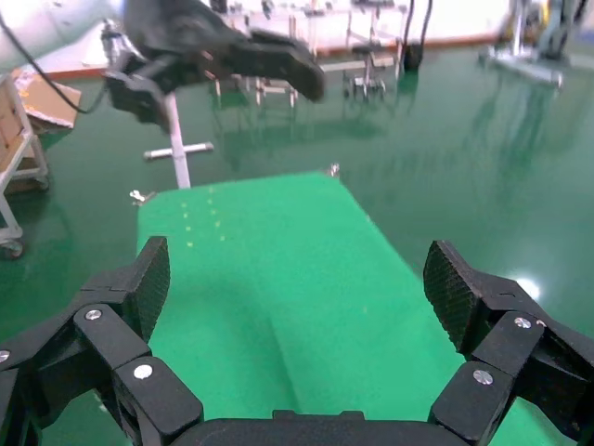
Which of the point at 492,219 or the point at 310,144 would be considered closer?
the point at 492,219

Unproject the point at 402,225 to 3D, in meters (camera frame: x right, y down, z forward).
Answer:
(0.585, 0.014, 2.302)

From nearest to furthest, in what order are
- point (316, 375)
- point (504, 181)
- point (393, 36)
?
1. point (316, 375)
2. point (504, 181)
3. point (393, 36)

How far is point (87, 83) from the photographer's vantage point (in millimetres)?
4148

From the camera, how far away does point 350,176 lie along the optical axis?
2762 mm

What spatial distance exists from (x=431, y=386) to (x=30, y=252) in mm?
2010

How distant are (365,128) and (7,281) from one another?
8.817 feet

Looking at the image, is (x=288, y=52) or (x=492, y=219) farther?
(x=492, y=219)

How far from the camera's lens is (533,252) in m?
2.08

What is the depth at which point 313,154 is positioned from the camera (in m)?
3.04

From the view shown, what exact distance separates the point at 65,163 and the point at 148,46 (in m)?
2.87

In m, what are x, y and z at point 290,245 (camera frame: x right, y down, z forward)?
(-0.016, 0.055, 0.973)

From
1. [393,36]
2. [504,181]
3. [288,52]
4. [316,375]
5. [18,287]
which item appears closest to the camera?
[288,52]

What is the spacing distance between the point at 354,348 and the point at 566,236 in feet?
6.35

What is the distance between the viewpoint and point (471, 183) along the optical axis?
2.61 metres

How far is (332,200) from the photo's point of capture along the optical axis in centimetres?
112.5

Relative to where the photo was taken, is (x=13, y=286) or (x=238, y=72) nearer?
(x=238, y=72)

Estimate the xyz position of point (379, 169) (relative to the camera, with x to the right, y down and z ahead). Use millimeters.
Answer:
(558, -366, 2819)

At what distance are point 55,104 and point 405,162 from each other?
2889 mm

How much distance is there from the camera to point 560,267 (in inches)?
77.98

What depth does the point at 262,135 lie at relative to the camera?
11.099 feet

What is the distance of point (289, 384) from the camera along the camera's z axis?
0.68 m

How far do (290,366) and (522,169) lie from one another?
2.57 metres
